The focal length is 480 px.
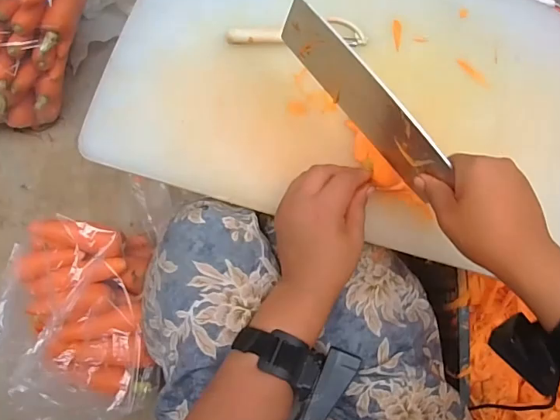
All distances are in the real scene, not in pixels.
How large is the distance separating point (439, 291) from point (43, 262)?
0.586 meters

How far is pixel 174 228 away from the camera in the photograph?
1.393 feet

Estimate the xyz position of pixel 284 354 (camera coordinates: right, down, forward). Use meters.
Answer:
(0.002, 0.112, 0.360)

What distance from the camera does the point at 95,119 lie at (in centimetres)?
43.8

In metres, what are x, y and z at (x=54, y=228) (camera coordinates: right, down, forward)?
(-0.332, 0.026, 0.645)

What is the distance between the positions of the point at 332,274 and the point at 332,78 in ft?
0.546

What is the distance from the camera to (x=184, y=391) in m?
0.402

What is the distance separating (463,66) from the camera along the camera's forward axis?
47.7cm

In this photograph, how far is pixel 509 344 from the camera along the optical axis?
31.0cm

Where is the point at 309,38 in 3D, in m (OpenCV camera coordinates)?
(0.022, -0.141, 0.374)

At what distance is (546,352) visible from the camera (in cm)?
29.2

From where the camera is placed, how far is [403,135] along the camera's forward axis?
364 mm

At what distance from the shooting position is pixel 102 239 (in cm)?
65.2

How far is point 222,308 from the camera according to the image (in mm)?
393
